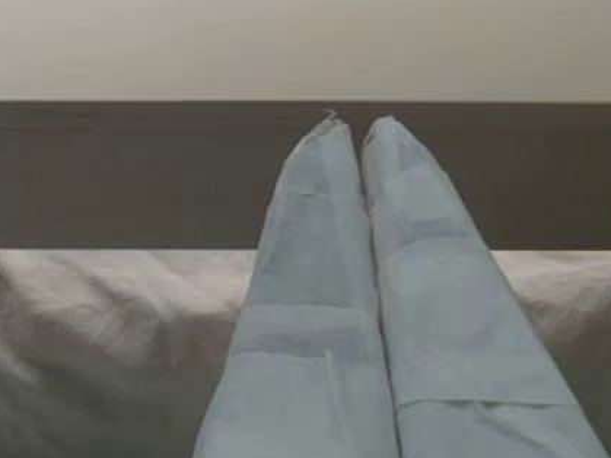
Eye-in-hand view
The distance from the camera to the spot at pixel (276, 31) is 43 centimeters.
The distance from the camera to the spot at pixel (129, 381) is 74 centimeters.
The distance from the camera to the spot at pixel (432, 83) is 40 centimeters.
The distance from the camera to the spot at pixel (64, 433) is 76 centimeters.
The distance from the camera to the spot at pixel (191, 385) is 73 centimeters.
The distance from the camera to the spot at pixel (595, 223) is 45 centimeters.
